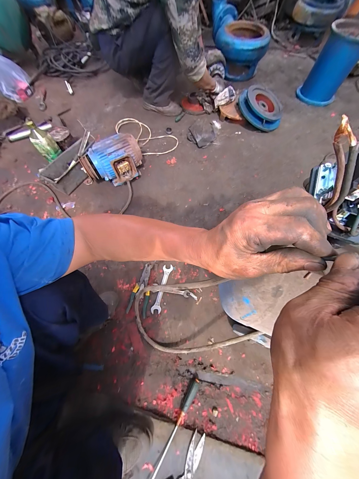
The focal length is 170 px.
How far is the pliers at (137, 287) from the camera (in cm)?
65.7
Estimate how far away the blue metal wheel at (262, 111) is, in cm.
103.9
